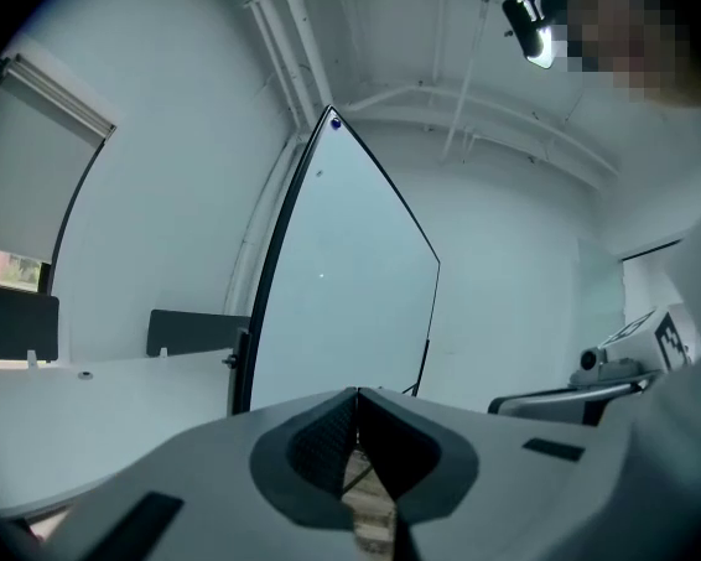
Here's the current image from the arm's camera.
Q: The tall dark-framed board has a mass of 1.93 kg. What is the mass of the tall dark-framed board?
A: 1.93 kg
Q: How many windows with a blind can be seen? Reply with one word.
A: One
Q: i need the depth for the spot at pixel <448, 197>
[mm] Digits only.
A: 1597
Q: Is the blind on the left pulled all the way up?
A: No, it's mostly down.
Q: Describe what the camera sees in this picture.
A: A dark-tipped gripper on a pale body points into a white room with pipes along the ceiling. A tall, glossy pale board with a dark frame stands in the middle, with a white desk and a window with a blind to the left. On the right there is a white object with a black-and-white pattern, and part of a blurred face shows in the top corner.
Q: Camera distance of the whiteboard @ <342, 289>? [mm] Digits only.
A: 471
